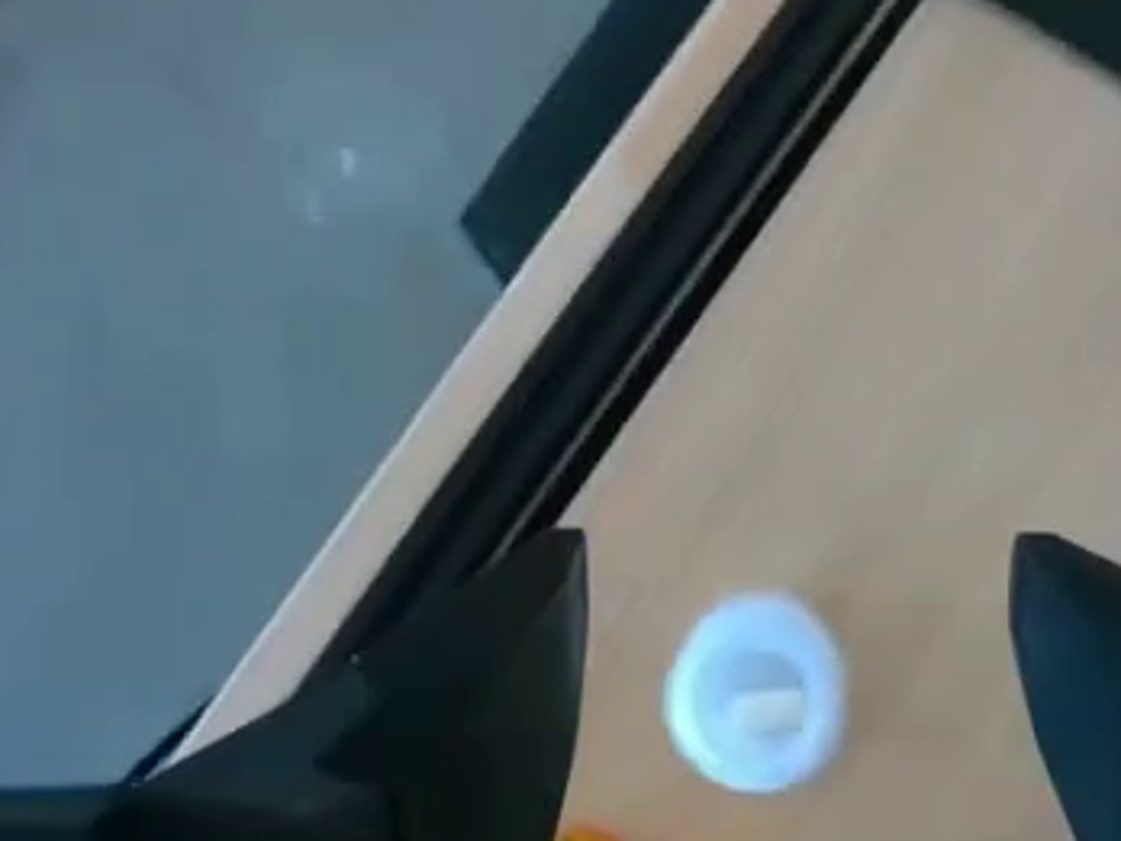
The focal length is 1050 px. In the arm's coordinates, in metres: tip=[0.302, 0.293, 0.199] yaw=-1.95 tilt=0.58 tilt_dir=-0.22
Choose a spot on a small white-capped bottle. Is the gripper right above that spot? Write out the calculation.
Small white-capped bottle: pixel (752, 691)
Spot straight below the gripper: (816, 604)
Offset right in the picture ≈ -0.011 m
Offset up in the picture ≈ -0.016 m
Picture right, in the arm's axes = (cos(yaw), sin(yaw)) = (cos(-1.95), sin(-1.95)) = (-0.370, -0.929)
Picture up, in the arm's axes = (-sin(yaw), cos(yaw)) = (0.929, -0.370)
Move = offset right × picture right + offset up × picture up = -0.011 × (-0.370, -0.929) + (-0.016) × (0.929, -0.370) = (-0.011, 0.016) m
Target = tip + move = (0.302, 0.293) + (-0.011, 0.016) = (0.291, 0.309) m
Length of the move = √((-0.011)² + 0.016²) = 0.019 m
Lined up (within 0.02 m)? 0.019 < 0.02, so yes
